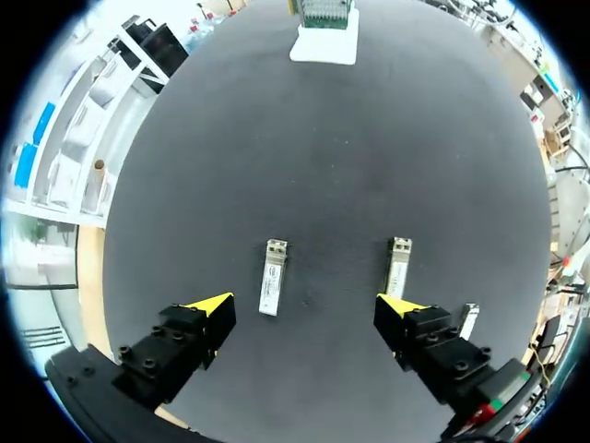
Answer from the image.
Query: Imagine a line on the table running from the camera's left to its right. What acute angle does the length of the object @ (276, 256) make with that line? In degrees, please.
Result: Roughly 81°.
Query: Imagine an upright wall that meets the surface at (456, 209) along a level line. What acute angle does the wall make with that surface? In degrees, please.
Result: Roughly 90°.
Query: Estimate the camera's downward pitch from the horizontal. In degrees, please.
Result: Roughly 77°.
